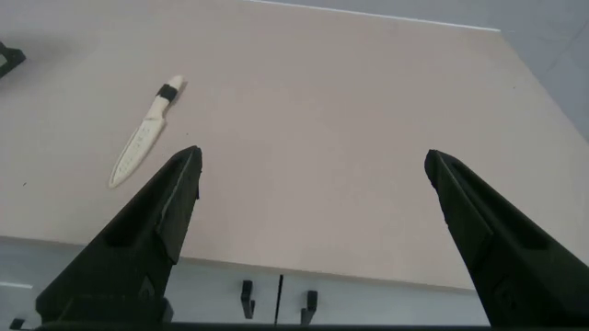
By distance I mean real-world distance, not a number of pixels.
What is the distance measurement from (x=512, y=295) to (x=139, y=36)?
1.968ft

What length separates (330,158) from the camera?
37.3 centimetres

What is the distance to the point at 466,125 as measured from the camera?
429mm

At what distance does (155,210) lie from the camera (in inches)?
3.39

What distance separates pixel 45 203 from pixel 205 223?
172mm

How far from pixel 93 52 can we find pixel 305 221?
17.20 inches

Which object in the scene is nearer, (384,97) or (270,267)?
(270,267)

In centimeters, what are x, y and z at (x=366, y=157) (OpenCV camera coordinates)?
(9.0, -0.8, 37.8)

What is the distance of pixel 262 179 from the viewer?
348 mm

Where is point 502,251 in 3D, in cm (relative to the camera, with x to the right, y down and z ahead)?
(5.5, 2.3, 7.9)

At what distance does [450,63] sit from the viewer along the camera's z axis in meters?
0.528

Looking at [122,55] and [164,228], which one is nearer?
[164,228]

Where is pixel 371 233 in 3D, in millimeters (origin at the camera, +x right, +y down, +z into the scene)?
(80, 73, 316)

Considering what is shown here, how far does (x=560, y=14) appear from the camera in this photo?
2.163 feet

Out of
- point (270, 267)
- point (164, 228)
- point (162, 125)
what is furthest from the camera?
point (162, 125)

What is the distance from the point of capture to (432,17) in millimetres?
679

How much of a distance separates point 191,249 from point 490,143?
399 millimetres

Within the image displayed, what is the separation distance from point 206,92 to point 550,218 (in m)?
0.457

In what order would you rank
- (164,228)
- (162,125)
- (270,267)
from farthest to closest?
(162,125)
(270,267)
(164,228)

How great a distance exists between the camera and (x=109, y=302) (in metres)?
0.060

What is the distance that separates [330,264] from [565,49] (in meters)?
0.811

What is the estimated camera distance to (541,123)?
0.444 meters
